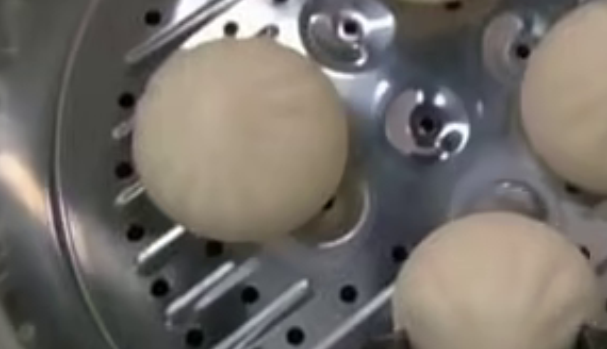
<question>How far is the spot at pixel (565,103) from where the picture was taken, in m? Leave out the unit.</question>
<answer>0.230</answer>
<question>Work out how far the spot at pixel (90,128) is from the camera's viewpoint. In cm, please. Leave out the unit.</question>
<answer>28.9</answer>
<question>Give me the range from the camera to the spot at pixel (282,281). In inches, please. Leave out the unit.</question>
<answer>10.6</answer>
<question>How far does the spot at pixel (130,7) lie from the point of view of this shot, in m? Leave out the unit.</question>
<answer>0.299</answer>
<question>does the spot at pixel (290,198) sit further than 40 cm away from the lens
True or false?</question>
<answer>False</answer>
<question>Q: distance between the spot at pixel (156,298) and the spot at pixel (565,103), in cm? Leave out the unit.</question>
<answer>16.2</answer>
